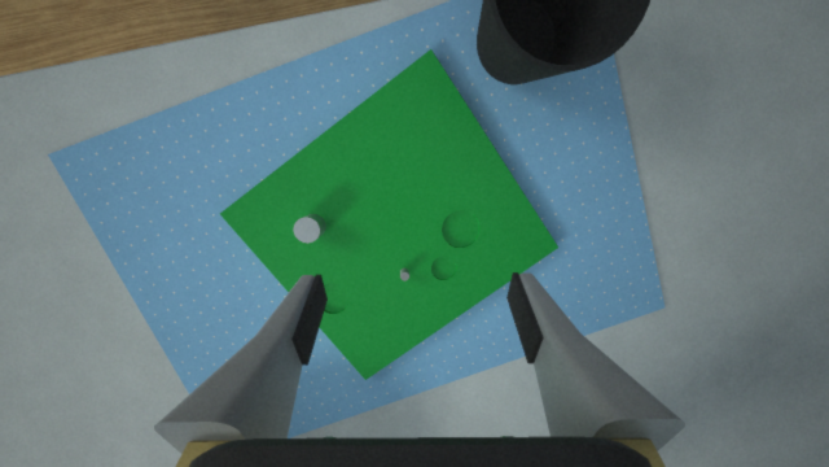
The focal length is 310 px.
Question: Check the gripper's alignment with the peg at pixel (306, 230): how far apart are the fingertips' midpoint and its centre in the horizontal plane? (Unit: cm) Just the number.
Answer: 8

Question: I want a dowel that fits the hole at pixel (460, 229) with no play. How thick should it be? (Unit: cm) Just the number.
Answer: 3

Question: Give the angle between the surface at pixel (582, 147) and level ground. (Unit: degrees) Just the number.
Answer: 0

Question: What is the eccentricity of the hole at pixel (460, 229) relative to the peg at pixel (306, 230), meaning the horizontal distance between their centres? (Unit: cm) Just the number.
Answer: 12

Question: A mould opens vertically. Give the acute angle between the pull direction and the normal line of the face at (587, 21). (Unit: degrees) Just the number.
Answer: 80

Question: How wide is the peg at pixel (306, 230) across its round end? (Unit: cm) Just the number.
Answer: 2

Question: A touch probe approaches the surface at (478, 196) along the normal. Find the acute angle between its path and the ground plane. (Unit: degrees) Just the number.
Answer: 90

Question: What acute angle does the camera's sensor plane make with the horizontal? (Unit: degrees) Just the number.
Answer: 12

